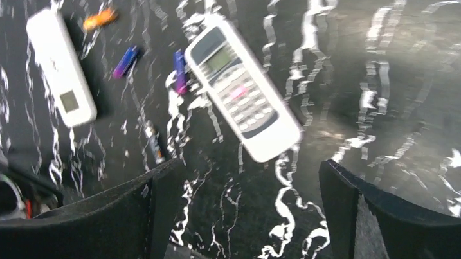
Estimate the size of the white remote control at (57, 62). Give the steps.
True size ≈ 13.4 cm
Edge pixels: (39, 11), (80, 124)
Apparent size = √((80 - 39)² + (124 - 11)²) = 120 px
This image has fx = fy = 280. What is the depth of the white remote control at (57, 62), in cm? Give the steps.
Depth = focal length × true size / apparent size = 280 × 13.4 / 120 = 31.3 cm
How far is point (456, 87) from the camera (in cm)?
21.1
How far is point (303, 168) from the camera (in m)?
0.272
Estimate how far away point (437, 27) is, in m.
0.206
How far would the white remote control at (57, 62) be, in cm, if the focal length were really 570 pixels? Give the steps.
Depth = focal length × true size / apparent size = 570 × 13.4 / 120 = 63.6 cm
